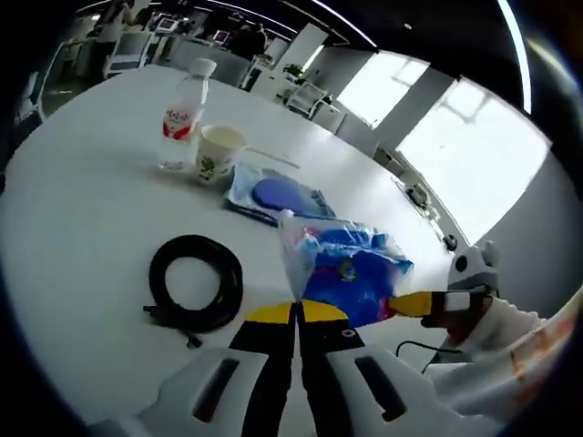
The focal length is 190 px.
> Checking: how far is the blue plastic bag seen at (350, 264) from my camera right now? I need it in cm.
Its depth is about 14.8 centimeters.
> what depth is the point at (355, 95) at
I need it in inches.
131.1 inches or so.
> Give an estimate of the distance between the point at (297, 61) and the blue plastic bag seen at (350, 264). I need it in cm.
566.1 centimeters
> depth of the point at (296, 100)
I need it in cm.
About 281.0 centimeters.
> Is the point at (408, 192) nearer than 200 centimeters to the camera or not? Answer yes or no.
yes
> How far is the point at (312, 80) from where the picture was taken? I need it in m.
4.633 meters or so.
